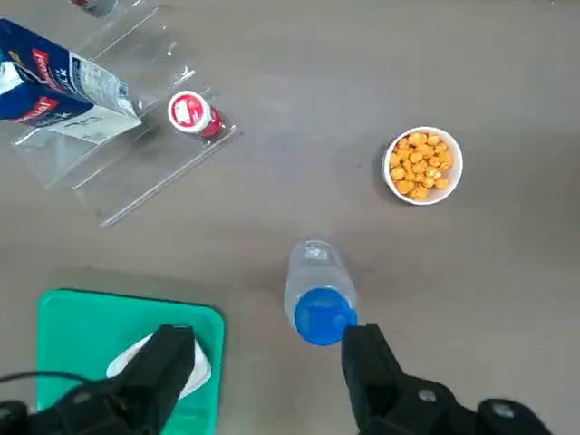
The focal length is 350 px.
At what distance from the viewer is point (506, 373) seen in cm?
64.5

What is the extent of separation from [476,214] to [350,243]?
0.731ft

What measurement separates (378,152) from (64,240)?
0.58 meters

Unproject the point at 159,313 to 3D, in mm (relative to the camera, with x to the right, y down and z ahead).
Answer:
(-240, 166, 630)

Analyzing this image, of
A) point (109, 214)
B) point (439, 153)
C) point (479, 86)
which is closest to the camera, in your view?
point (439, 153)

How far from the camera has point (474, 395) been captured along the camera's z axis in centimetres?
65.3

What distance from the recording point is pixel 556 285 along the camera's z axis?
618mm

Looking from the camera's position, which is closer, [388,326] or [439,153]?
[439,153]

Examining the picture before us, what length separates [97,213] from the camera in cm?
61.7

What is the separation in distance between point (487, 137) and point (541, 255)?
0.758ft

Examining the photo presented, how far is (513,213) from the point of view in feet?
1.97

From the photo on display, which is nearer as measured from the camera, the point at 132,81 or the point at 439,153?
the point at 439,153

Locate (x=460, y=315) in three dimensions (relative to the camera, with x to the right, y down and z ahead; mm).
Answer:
(304, 171, 631)

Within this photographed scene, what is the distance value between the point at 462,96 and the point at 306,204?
0.31 meters

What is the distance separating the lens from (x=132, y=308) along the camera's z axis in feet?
2.06

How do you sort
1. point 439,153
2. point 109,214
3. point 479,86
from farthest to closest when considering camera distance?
point 109,214 > point 479,86 > point 439,153

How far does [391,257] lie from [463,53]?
356mm

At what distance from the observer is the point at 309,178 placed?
1.973 ft

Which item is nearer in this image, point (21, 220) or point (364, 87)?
point (364, 87)

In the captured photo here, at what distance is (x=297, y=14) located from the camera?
0.56m

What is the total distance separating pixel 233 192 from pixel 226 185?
0.058ft

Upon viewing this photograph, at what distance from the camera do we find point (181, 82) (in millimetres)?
582

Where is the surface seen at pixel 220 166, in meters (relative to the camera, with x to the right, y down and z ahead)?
(-0.124, -0.094, 0.601)
